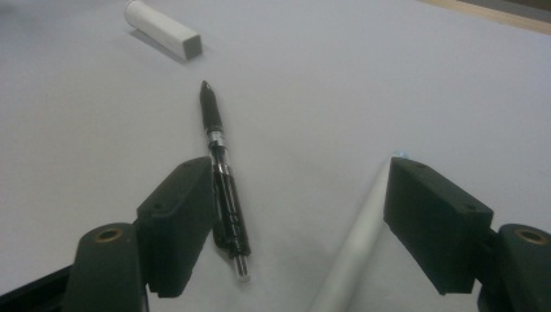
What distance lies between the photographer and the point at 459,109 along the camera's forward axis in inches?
7.65

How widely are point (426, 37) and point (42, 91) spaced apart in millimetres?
323

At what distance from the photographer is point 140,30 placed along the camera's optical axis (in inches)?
10.50

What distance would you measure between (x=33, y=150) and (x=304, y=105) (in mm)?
178

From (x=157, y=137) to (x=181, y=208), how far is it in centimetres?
12.8

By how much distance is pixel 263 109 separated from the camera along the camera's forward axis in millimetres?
201

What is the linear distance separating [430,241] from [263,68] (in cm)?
19.1

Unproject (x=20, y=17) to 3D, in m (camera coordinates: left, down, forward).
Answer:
(0.256, -0.139, 0.284)

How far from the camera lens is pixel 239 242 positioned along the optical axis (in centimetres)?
13.1

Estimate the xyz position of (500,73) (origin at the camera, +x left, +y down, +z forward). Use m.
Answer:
(-0.176, -0.064, 0.219)

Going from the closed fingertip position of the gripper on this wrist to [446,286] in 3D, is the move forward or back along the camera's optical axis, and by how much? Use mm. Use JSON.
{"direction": "back", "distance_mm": 43}

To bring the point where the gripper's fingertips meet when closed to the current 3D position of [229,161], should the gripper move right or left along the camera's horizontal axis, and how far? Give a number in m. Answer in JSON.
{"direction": "left", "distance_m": 0.036}

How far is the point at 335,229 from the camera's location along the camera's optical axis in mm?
142

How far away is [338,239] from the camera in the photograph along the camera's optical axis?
0.455ft

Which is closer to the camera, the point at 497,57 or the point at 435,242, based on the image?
the point at 435,242

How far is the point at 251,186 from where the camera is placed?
160 millimetres

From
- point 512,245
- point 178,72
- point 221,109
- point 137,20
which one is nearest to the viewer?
point 512,245

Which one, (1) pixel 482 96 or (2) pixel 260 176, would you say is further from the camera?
(1) pixel 482 96

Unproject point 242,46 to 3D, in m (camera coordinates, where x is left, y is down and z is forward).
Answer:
(0.029, -0.099, 0.254)

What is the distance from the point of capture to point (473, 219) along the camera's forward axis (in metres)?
0.064

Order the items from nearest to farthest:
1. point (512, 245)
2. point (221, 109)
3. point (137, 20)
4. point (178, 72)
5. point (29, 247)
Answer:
point (512, 245), point (29, 247), point (221, 109), point (178, 72), point (137, 20)

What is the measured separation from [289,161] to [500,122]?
0.473 ft

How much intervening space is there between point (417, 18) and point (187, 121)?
0.805 feet

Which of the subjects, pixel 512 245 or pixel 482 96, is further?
pixel 482 96

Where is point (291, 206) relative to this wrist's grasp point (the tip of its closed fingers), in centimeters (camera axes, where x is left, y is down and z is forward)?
(0.0, 2.0, 3.9)

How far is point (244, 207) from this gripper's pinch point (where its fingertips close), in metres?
0.051

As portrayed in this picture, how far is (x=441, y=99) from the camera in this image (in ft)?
0.663
